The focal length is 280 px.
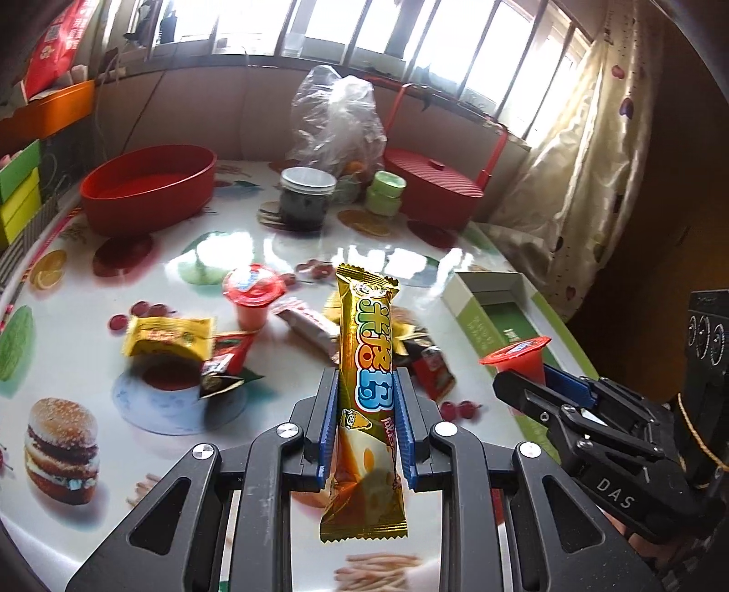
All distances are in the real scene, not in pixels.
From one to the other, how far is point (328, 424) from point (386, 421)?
0.090 ft

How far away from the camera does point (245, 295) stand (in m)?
0.193

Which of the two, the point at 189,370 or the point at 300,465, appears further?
the point at 189,370

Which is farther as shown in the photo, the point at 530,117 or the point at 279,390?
the point at 530,117

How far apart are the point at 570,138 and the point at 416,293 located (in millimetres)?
742

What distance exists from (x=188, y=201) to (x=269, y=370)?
244 millimetres

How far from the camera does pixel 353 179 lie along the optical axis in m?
0.410

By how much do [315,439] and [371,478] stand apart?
0.103ft

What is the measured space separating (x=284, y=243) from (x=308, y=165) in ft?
0.474

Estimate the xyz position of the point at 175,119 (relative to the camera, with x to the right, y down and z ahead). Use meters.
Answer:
(-0.369, -0.370, 0.368)

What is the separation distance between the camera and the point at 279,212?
1.138 ft

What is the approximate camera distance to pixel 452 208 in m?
0.446

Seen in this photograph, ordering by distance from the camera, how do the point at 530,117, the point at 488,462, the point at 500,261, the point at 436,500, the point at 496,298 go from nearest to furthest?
the point at 488,462
the point at 436,500
the point at 496,298
the point at 500,261
the point at 530,117

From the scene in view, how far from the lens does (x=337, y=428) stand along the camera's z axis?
10.1cm

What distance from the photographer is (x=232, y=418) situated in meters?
0.166

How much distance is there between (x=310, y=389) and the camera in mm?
201

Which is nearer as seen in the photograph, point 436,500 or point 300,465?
point 300,465

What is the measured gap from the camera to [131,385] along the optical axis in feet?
0.493

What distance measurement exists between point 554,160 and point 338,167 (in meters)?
0.652

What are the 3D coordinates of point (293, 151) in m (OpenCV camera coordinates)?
(-0.113, -0.253, 0.401)

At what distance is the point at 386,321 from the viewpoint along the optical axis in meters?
0.131

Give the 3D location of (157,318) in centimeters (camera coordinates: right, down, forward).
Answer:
(-15.7, 0.9, 17.4)

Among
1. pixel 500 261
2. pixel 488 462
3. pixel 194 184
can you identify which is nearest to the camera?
pixel 488 462
